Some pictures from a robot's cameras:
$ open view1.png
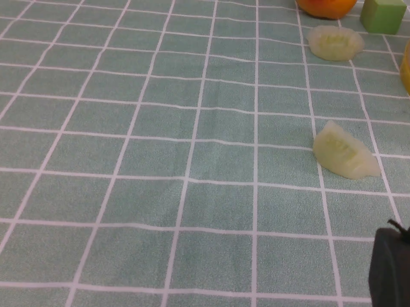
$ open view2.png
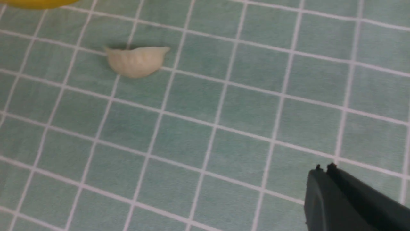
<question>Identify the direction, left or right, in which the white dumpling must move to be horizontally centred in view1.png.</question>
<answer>Left</answer>
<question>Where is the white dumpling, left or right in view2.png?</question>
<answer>Left</answer>
